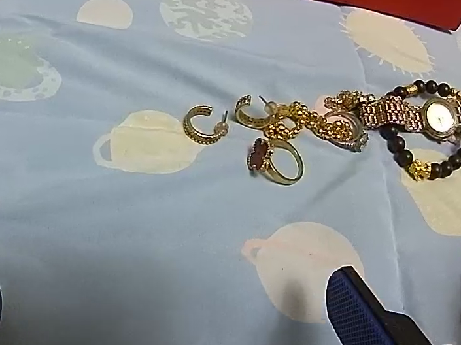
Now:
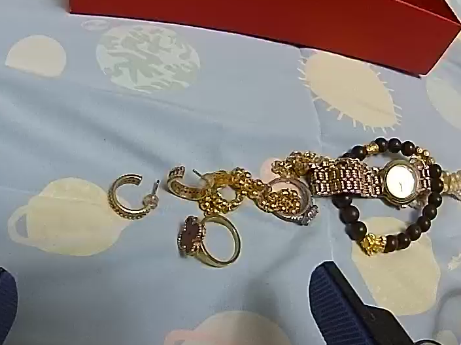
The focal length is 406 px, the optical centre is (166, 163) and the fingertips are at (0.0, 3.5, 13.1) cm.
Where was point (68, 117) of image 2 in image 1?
[140, 61]
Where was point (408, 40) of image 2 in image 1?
out of view
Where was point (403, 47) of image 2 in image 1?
[433, 4]
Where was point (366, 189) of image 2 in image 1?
[409, 123]
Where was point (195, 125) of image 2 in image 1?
[254, 66]
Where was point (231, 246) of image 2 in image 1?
[295, 166]
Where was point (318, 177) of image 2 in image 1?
[366, 111]
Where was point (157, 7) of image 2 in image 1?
out of view
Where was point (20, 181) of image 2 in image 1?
[102, 113]
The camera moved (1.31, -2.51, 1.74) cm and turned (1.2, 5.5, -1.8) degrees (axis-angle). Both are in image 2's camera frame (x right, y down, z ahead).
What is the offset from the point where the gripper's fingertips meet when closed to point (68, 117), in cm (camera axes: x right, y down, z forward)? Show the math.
In image 1: (140, 61)
Lens distortion: small
With the camera's turn undone = (140, 61) rotated by (-1.2, -5.5, 1.8) degrees = (104, 68)
Disparity in y = 68 - 117 = -49 px
Pixels from centre = 68 - 163 = -95 px
Depth = (focal length * move down - pixels from centre * move ahead) / disparity = (406 * (-2.51) - (-95) * 1.74) / (-49) = (-1019.06 - (-165.3)) / (-49) = -853.76 / (-49) = 17.4 cm
Right of the camera = (x - centre x) * depth / focal length = (68 - 166) * 17.4 / 406 = -4.2 cm
Down from the camera = (y - centre y) * depth / focal length = (117 - 163) * 17.4 / 406 = -2.0 cm
Offset = (right, down, depth) - fingertips = (-4.2, -2.0, 17.4) - (0.0, 3.5, 13.1) = (-4.2, -5.5, 4.3) cm
Would the fingertips close on that exact spot? no
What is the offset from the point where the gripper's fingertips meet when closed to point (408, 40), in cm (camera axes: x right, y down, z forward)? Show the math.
In image 1: out of view, so can't triangulate
Depth by eye ~ 21.3 cm
Right of the camera ~ 15.1 cm
Down from the camera ~ -7.7 cm
Offset = (right, down, depth) - fingertips = (15.1, -7.7, 21.3) - (0.0, 3.5, 13.1) = (15.1, -11.2, 8.2) cm
Would the fingertips close on that exact spot? no
